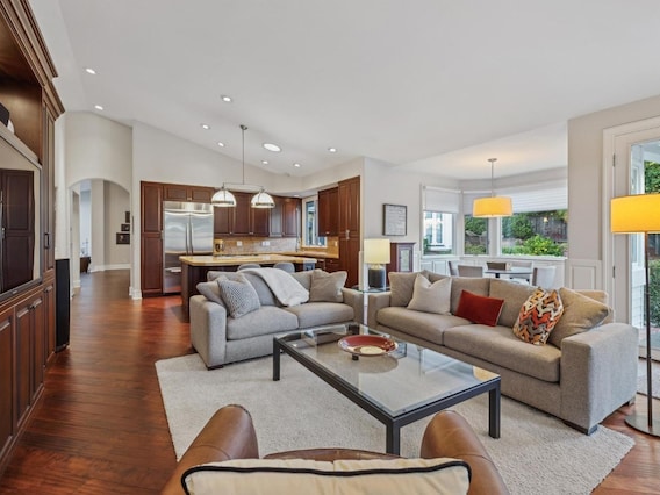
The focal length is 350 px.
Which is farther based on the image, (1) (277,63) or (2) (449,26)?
(1) (277,63)

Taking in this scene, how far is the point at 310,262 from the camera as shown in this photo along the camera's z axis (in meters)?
6.18

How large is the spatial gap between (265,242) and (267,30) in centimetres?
574

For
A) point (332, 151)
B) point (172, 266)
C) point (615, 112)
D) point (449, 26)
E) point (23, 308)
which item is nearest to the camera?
point (23, 308)

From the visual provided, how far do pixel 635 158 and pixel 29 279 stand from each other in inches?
210

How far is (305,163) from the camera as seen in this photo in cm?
708

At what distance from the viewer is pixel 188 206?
24.1 feet

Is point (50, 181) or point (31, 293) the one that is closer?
point (31, 293)

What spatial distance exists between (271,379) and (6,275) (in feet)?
6.22

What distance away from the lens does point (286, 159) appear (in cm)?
711

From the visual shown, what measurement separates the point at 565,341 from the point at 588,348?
0.13 meters

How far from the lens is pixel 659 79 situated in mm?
3044

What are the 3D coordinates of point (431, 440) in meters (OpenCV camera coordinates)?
(0.33, 0.63, 1.13)

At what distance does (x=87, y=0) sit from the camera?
11.3ft

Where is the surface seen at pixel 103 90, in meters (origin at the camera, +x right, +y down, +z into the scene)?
(-3.64, -2.54, 5.62)

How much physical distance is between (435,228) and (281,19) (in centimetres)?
540

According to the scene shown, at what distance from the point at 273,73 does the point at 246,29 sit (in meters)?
0.69

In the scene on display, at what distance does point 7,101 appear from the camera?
8.25ft

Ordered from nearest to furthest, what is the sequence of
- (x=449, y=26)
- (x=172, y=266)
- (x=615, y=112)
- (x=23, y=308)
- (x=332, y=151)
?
(x=23, y=308)
(x=449, y=26)
(x=615, y=112)
(x=332, y=151)
(x=172, y=266)

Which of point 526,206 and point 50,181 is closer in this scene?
point 50,181

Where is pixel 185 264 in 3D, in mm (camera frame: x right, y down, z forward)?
(-2315, 269, 5571)

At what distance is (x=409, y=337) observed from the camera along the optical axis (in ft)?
11.1

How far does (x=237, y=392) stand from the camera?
2.71m
